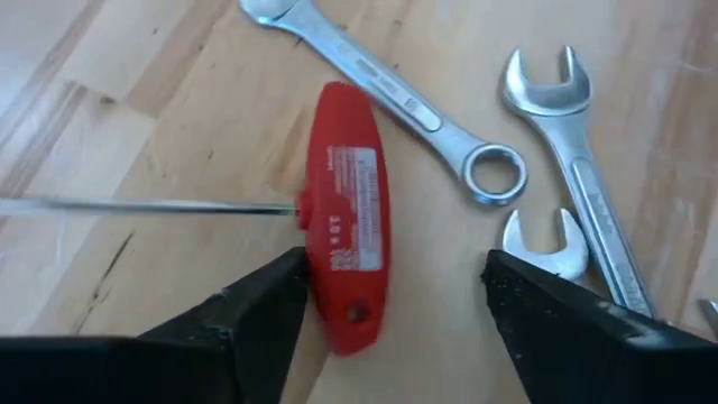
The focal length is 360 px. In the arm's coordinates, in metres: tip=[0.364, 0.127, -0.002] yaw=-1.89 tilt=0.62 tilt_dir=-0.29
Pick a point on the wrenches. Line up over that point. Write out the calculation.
Wrenches: at (392, 95)
Spot straight below the gripper: (397, 265)
Gap right in the image: about 0.000 m
Gap up in the image: about 0.056 m
Image right, in the arm's axes = (cos(yaw), sin(yaw)) = (cos(-1.89), sin(-1.89)) = (-0.314, -0.949)
Image up, in the arm's axes = (-sin(yaw), cos(yaw)) = (0.949, -0.314)
Move = gap right * image right + gap up * image up = 0.000 * (-0.314, -0.949) + 0.056 * (0.949, -0.314) = (0.053, -0.018) m
New position = tip + move = (0.364, 0.127) + (0.053, -0.018) = (0.417, 0.109) m
Distance to move = sqrt(0.053^2 + (-0.018)^2) = 0.056 m
Lined up before moving (within 0.02 m)? 0.056 >= 0.02, so no
